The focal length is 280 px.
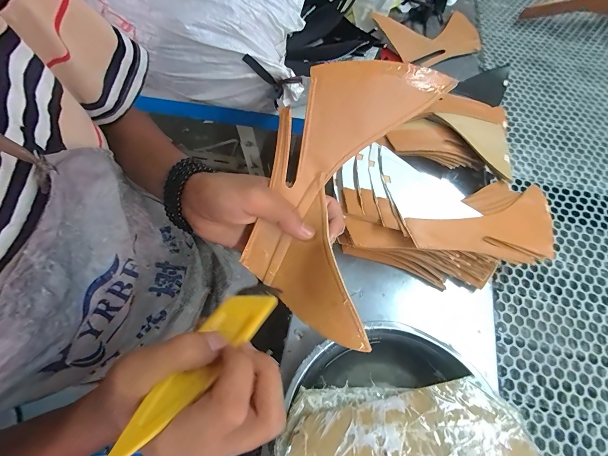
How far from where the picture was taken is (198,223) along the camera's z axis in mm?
261

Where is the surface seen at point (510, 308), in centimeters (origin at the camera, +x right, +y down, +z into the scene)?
(27.3, 10.6, 37.1)

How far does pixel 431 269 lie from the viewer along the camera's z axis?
35.4 centimetres

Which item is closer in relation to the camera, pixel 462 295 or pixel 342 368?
pixel 342 368

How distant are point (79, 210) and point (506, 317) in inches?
19.63

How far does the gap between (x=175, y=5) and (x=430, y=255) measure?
0.433 metres

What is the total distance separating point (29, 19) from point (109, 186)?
0.137 meters

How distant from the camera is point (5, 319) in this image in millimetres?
188

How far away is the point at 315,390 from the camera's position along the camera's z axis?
0.257 meters

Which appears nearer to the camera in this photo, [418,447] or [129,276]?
[418,447]

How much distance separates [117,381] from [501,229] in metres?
0.384

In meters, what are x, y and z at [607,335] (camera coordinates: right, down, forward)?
(0.388, 0.138, 0.360)

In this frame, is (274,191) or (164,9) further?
(164,9)

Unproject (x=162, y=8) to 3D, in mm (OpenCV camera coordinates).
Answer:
(-171, -266, 341)

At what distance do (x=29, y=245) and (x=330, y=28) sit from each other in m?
0.613

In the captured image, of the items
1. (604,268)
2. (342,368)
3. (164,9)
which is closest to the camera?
(342,368)

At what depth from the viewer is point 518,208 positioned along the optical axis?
351 millimetres

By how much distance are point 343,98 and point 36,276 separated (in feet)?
0.906

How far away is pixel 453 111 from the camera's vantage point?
426 mm

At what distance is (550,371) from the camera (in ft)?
1.121

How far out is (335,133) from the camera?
0.802 feet

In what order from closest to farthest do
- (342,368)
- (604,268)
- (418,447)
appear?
(418,447) < (342,368) < (604,268)

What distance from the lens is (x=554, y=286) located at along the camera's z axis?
0.386m
